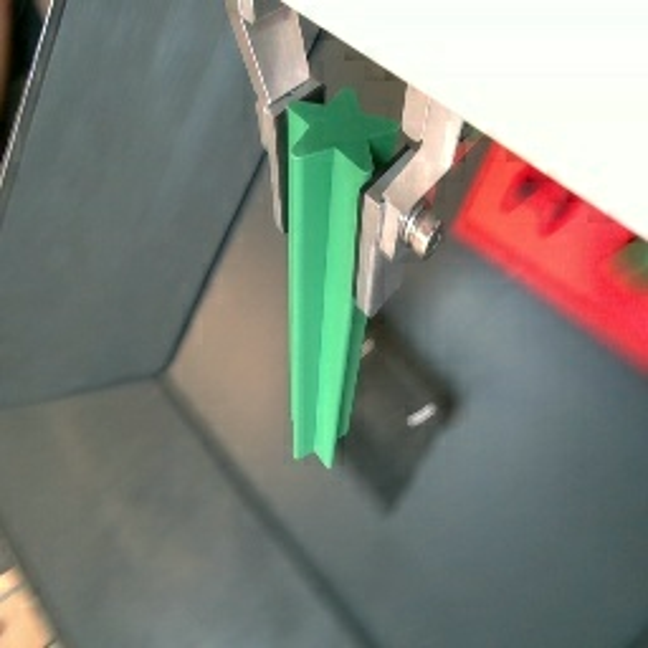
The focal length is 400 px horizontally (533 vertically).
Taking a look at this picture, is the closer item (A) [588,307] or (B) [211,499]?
(A) [588,307]

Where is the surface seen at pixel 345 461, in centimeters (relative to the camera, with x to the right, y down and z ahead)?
(2.8, 10.3, 39.1)

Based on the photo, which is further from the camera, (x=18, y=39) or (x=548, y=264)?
(x=18, y=39)

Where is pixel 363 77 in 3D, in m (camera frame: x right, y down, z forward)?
(0.047, -0.188, 0.399)

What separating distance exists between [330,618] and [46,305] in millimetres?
411

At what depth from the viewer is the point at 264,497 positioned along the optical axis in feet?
1.541

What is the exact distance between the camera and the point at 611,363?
1.102 feet

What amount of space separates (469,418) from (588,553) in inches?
5.17

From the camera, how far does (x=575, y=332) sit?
1.129ft

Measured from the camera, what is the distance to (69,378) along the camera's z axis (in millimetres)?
480

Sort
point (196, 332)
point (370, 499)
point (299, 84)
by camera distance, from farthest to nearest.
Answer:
point (196, 332) > point (370, 499) > point (299, 84)

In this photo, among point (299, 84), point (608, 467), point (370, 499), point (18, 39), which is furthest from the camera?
point (18, 39)

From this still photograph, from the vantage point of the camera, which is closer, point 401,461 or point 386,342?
point 386,342

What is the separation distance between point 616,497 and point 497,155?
0.244 meters

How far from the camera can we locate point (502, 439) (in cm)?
37.1

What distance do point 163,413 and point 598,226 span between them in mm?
473

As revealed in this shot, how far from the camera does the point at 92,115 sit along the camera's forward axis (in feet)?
1.266

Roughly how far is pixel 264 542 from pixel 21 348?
1.076 feet

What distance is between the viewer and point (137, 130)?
400 mm

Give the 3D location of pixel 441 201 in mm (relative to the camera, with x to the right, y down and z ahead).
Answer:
(120, -88, 379)

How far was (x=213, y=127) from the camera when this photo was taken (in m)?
0.415

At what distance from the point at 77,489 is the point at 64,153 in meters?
0.277

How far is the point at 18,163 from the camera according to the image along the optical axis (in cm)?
38.6
